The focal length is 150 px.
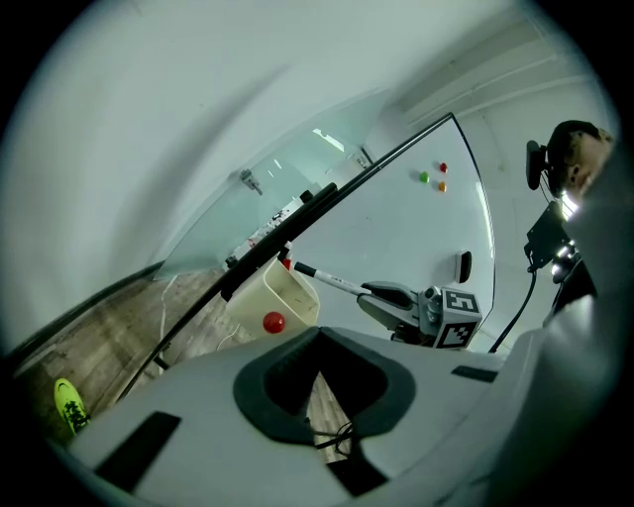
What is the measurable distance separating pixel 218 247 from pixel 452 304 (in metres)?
1.575

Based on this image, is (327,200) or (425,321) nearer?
(425,321)

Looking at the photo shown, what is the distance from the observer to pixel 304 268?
0.252 m

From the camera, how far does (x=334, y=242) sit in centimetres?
30.2

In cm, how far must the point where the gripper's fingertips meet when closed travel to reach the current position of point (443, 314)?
17.5

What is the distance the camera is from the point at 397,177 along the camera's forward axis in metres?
0.298

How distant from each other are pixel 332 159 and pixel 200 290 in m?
1.855

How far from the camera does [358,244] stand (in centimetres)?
31.2

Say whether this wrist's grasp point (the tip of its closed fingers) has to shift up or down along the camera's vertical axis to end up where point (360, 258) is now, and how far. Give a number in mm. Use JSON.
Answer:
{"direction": "up", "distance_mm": 38}

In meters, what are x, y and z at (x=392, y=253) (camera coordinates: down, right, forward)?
(0.004, 0.182, 0.335)

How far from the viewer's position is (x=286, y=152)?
33.73 inches

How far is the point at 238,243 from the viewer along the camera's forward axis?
158.0cm

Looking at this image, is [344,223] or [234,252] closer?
[344,223]

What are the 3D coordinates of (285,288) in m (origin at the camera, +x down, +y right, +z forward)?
(0.063, -0.053, 0.250)

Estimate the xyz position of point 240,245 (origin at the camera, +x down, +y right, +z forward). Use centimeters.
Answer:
(-8.6, -92.5, 169.3)

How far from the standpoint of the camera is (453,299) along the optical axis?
17.6 cm

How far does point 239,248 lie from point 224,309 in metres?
0.754

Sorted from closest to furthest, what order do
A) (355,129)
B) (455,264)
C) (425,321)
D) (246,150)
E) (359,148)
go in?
(425,321)
(455,264)
(246,150)
(355,129)
(359,148)

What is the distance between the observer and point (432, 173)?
0.313 meters

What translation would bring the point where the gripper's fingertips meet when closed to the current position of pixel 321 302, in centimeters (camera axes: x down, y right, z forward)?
(6.0, 0.3, 21.6)

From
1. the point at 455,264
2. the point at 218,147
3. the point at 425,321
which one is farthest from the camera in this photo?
the point at 218,147

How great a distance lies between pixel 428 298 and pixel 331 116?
1.174 meters

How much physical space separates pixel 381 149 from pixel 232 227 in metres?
1.783

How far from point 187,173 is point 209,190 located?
25.8cm

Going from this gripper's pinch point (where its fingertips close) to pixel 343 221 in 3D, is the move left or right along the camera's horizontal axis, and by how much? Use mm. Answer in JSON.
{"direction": "right", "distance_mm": 46}

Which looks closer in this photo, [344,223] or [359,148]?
[344,223]

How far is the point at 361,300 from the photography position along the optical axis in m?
0.223
